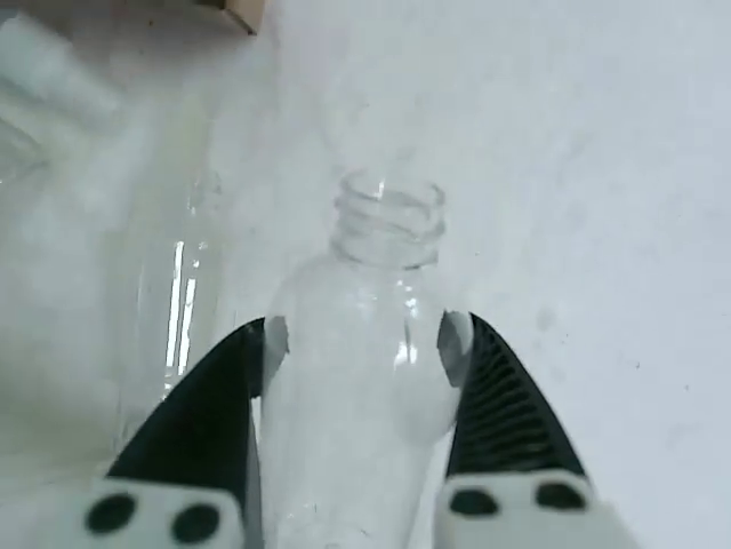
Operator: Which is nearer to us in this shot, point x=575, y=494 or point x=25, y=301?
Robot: Point x=575, y=494
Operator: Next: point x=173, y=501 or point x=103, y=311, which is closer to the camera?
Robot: Point x=173, y=501
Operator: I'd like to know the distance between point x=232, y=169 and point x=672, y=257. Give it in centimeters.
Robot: 19.3 cm
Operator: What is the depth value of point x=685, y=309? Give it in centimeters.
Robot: 23.6 cm
